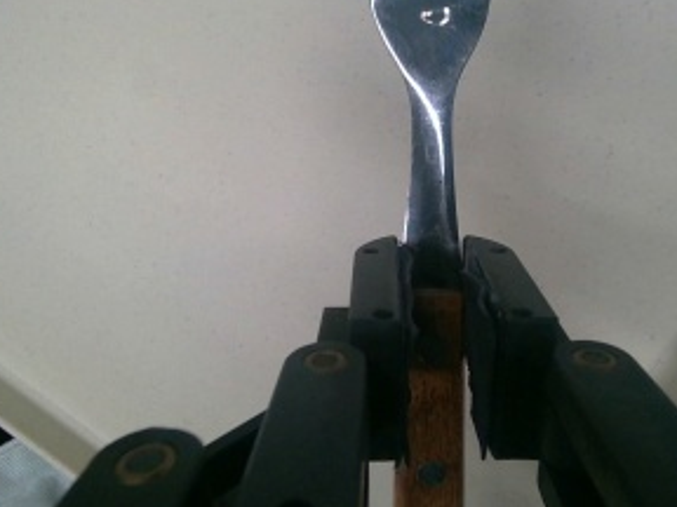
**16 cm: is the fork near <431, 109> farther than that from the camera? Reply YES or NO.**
NO.

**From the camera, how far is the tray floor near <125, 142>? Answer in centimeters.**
Its depth is about 18.0 cm.

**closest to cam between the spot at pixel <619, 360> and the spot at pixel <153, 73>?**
It looks like the spot at pixel <619, 360> is nearer.

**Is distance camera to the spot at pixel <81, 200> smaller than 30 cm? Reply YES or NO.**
YES.

